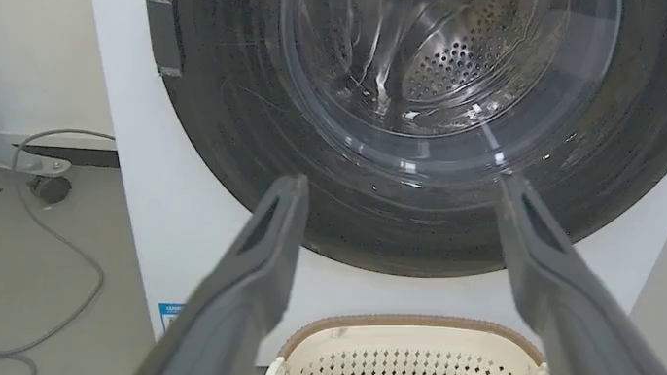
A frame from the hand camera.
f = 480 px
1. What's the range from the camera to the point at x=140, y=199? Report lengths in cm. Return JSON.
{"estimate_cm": 51.9}
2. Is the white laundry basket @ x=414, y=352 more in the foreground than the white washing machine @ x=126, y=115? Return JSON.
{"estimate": false}
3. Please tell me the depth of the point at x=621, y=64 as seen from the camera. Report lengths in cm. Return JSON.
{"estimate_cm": 41.1}
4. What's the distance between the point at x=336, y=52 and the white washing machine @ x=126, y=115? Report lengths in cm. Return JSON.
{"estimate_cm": 20.1}
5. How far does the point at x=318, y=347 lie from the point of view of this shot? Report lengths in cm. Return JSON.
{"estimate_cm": 56.0}
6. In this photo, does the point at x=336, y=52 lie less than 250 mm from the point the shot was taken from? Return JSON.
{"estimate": false}
